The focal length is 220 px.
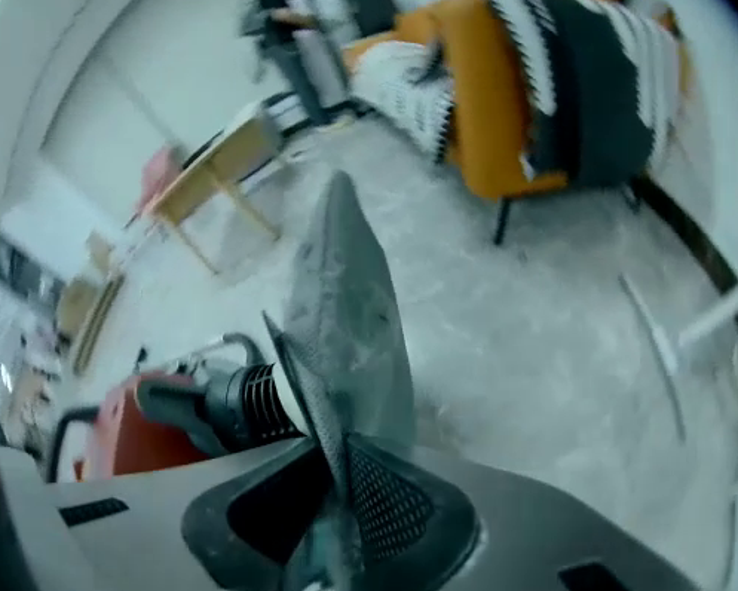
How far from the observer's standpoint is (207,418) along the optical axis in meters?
0.095

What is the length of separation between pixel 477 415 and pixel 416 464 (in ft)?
1.299

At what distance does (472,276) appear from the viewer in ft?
1.811

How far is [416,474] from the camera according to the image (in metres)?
0.064

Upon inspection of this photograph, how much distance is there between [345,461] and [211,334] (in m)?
0.936

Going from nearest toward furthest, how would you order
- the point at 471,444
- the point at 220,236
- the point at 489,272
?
1. the point at 471,444
2. the point at 489,272
3. the point at 220,236

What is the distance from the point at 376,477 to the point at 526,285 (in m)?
0.567

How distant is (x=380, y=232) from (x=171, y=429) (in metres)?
0.740

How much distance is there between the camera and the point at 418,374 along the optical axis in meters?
0.459

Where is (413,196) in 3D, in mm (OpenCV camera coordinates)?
(165, -357, 809)

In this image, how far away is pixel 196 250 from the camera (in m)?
0.923

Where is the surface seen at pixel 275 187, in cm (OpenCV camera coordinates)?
(-59.6, -73.6, 138.0)

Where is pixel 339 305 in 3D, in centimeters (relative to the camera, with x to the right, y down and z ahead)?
(-1.5, 0.5, 11.6)

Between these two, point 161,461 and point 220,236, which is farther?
point 220,236

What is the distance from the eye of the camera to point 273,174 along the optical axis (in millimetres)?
1585

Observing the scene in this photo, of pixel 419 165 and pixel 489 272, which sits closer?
pixel 489 272

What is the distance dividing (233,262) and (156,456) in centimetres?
114.3

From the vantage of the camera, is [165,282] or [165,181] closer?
[165,282]

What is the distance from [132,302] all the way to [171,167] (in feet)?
5.522

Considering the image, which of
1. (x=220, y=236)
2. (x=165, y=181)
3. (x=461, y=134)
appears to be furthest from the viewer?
(x=165, y=181)

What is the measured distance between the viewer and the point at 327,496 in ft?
0.265

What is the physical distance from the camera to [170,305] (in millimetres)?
1112

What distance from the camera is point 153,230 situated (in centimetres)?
242.0
